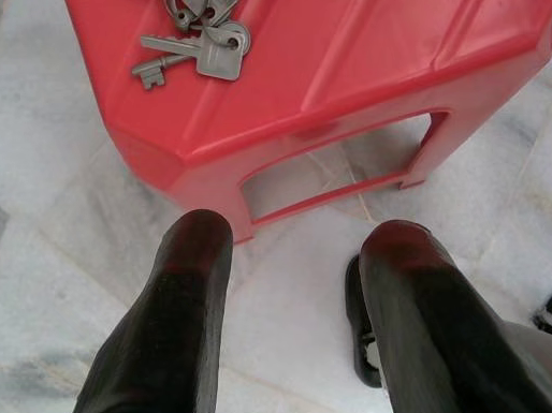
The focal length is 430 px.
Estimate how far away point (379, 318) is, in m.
0.094
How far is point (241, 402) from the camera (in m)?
0.649
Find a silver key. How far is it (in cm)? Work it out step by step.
Pixel: (216, 48)
Edges: (142, 36), (242, 57)
Size in pixels = sqrt((242 - 142)^2 + (57 - 36)^2) = 102 px
True size: about 5.3 cm
Depth = focal length * true size / size in pixels = 430 * 5.3 / 102 = 22.3 cm
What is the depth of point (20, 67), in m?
0.705
